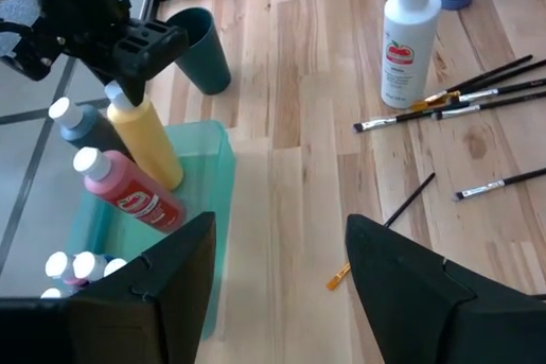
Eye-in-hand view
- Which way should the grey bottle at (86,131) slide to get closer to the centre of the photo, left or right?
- Right.
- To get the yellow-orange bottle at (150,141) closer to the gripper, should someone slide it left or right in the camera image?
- Right.
